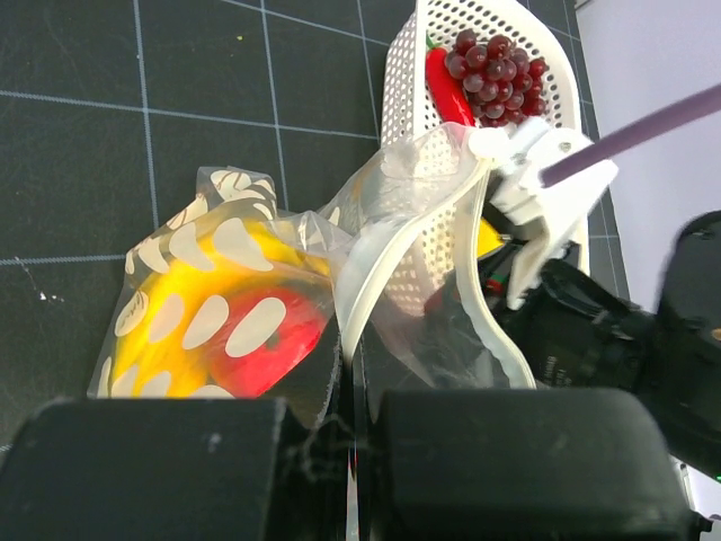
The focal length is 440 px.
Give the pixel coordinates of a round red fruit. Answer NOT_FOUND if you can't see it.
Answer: [282, 338]
